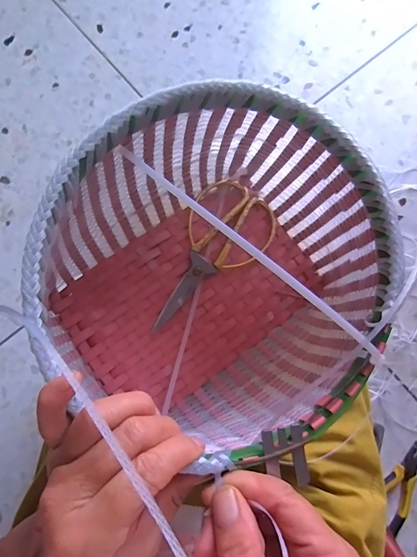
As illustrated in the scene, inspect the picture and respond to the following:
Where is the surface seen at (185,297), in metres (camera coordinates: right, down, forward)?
(-0.024, 0.020, 0.377)

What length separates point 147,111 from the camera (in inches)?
9.14

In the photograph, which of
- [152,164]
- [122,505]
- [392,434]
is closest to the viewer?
[122,505]

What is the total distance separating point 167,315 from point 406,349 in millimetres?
620

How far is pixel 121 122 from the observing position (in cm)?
22.5

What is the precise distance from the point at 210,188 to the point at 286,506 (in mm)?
313

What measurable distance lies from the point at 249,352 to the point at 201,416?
86mm

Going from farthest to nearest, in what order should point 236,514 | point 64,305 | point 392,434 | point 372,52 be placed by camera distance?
point 372,52 > point 392,434 > point 64,305 > point 236,514

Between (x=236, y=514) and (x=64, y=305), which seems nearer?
(x=236, y=514)

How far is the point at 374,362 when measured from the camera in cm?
22.8

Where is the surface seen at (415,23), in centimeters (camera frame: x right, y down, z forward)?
(53.4, -65.7, 93.5)

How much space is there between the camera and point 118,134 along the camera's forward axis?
230 millimetres

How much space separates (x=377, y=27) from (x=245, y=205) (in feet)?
2.863

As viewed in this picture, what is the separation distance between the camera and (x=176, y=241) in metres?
0.389

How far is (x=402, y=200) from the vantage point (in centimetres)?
84.7

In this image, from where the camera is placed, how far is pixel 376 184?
9.47 inches

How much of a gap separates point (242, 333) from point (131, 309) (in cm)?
11.9

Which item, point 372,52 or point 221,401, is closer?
point 221,401

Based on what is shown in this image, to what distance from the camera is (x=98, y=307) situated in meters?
0.366

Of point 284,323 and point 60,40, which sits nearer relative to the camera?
point 284,323

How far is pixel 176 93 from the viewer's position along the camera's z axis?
232 mm

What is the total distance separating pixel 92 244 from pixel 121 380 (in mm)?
138

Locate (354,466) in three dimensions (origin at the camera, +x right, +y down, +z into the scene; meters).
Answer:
(0.144, 0.186, 0.357)
